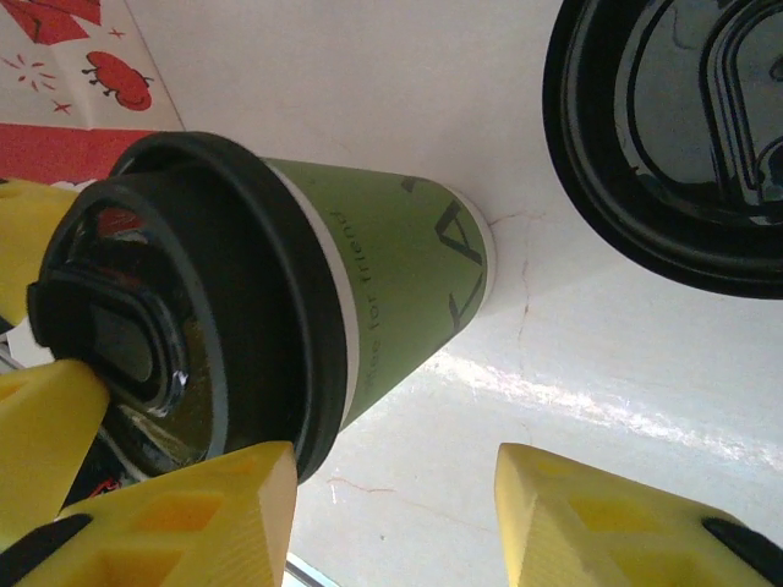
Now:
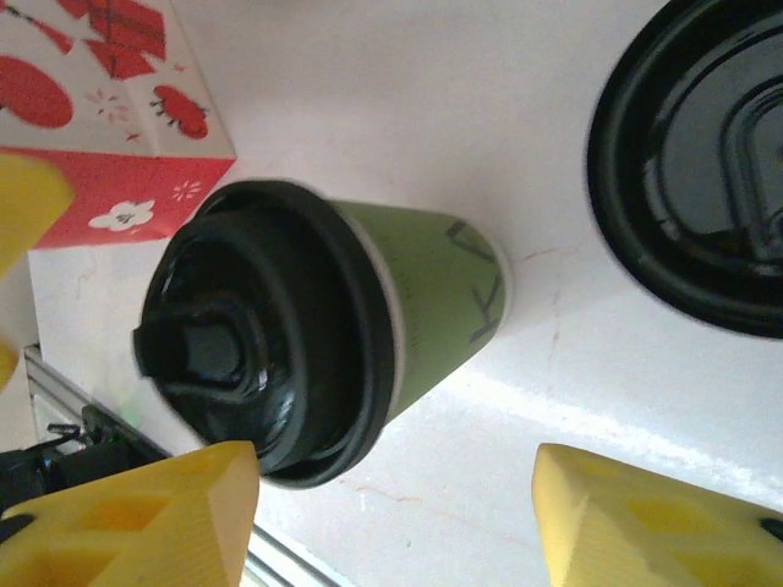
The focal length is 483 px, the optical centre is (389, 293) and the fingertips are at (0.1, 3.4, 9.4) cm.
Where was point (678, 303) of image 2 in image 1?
[656, 263]
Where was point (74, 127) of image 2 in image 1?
out of view
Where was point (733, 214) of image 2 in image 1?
[717, 155]
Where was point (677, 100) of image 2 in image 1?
[650, 21]
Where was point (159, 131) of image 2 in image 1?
[93, 101]
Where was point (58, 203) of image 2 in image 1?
out of view
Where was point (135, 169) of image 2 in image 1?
[66, 143]
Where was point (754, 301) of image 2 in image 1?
[744, 256]
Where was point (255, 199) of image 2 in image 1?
[170, 158]
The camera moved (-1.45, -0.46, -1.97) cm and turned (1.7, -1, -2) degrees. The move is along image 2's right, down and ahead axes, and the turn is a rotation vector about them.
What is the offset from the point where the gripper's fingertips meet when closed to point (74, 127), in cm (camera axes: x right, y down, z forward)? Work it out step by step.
In image 1: out of view, so can't triangulate
Depth ≈ 24.1 cm
Right of the camera ≈ -16.0 cm
Down from the camera ≈ -8.4 cm
From the fingertips = (right, down, depth) - fingertips = (-16.0, -8.4, 24.1) - (0.1, 3.4, 9.4) = (-16.1, -11.8, 14.7) cm
Would closing now pinch that exact spot? no
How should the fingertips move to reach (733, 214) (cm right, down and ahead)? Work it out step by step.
In image 1: (717, 155)
Lens distortion: small
Without the rotation = (717, 155) rotated by (-1.7, 1, 2) degrees = (731, 180)
Parallax in y = 180 - 214 = -34 px
Pixels from centre = 180 - 293 = -113 px
Depth = (focal length · move down - pixels from centre · move ahead) / parallax = (483 · (-0.46) - (-113) · (-1.97)) / (-34) = (-222.18 - 222.61) / (-34) = -444.79 / (-34) = 13.1 cm
Right of the camera ≈ 9.5 cm
Down from the camera ≈ -2.2 cm
From the fingertips = (right, down, depth) - fingertips = (9.5, -2.2, 13.1) - (0.1, 3.4, 9.4) = (9.4, -5.6, 3.7) cm
Would closing now pinch that exact spot? no
